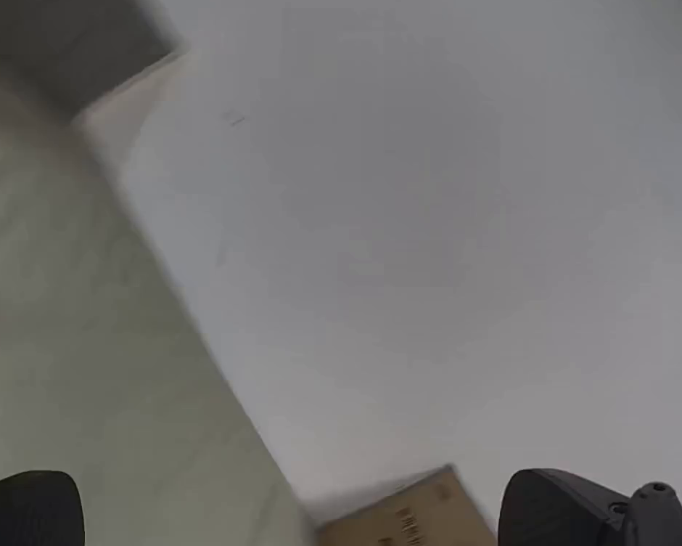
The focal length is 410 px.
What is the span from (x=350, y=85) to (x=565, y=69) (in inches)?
31.67

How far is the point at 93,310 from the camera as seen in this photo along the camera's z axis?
0.610 metres

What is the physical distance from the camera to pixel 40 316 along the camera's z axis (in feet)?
1.460

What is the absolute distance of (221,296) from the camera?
1.104 metres

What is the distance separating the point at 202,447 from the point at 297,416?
390 millimetres

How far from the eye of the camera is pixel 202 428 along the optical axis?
2.824 ft

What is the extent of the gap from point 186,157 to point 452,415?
1109 mm

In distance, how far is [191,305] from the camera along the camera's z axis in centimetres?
109.1

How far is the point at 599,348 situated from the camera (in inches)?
50.68

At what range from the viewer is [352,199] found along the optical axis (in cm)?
115.0

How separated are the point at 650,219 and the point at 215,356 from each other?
5.289 feet

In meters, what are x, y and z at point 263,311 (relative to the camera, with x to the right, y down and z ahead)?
(-0.215, 0.108, 1.125)

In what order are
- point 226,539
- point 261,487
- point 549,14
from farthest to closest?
point 549,14
point 261,487
point 226,539

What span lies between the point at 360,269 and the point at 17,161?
885mm

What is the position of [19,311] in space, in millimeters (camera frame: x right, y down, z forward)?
(-395, 45, 404)

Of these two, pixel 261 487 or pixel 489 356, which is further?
pixel 489 356

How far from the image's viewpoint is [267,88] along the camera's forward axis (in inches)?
43.22

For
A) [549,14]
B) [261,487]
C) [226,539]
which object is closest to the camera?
[226,539]

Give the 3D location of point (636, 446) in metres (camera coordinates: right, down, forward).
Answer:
(1.247, 0.687, 1.341)

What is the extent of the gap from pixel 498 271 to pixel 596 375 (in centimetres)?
57.7

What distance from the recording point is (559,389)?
4.182 ft

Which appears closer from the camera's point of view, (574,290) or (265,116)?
(265,116)
